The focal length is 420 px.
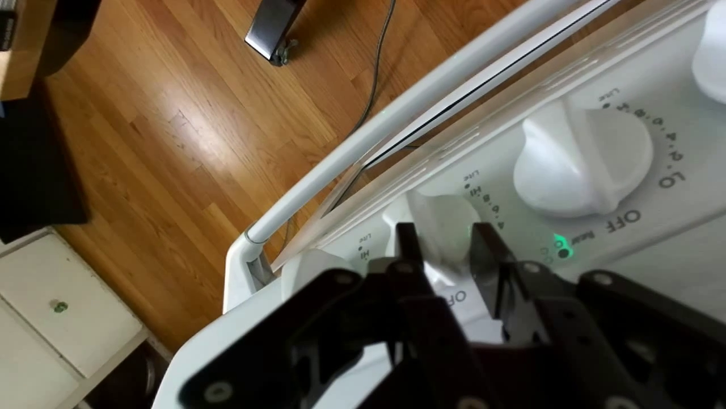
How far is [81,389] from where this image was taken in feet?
4.37

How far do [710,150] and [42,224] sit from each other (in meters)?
1.87

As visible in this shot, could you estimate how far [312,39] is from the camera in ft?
3.48

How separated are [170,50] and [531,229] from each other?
1.25m

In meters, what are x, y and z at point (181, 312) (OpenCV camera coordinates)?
(-0.693, 0.398, 1.564)

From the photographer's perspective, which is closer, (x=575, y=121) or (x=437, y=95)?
(x=575, y=121)

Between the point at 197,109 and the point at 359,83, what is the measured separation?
1.639 ft

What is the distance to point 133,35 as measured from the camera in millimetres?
1177

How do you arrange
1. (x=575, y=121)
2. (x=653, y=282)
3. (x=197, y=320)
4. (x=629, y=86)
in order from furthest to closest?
(x=197, y=320)
(x=629, y=86)
(x=575, y=121)
(x=653, y=282)

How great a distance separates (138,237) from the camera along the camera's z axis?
4.820 feet

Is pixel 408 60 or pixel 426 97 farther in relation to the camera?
pixel 408 60

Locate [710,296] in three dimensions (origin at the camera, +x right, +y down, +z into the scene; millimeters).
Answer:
(102, 27, 123)

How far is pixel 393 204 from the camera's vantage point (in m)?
0.19

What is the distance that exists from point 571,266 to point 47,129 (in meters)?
1.66

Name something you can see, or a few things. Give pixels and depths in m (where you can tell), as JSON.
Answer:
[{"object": "thin dark cable", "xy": [375, 74]}, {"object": "floor", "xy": [187, 171], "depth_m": 1.311}, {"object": "stove knob", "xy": [445, 227], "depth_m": 0.177}]

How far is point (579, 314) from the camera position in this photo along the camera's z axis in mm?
97

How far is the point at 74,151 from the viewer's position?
1386mm

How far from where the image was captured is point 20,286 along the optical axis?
1.35 meters
